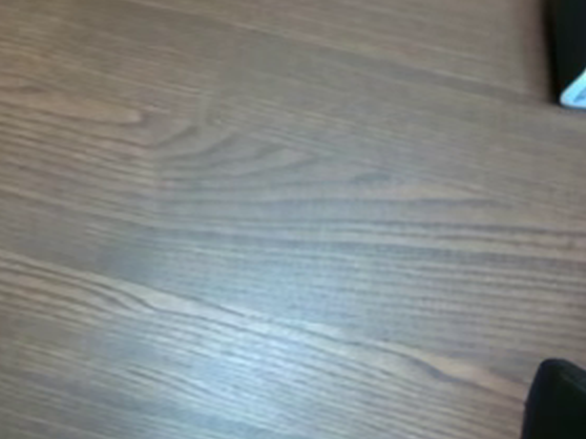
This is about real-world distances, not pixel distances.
As the crow flies, the spot at pixel (x=240, y=89) to the spot at pixel (x=414, y=53) is 14 centimeters.
The distance between the lens and the spot at pixel (x=545, y=257) is 54 centimeters.
From the viewpoint of this photo, the spot at pixel (x=127, y=244) is 46 centimeters away.
By my estimate, the spot at pixel (x=341, y=425) is 47 centimeters from the camera.
The spot at pixel (x=412, y=437) has a depth from the camera of 48 centimeters.
Seen from the camera, the spot at pixel (x=204, y=24) lies at a depth of 52 centimeters.
Looking through the camera, the spot at pixel (x=414, y=53) is about 55 centimeters away.
Seen from the camera, the spot at pixel (x=240, y=89) lies at a depth of 51 centimeters.
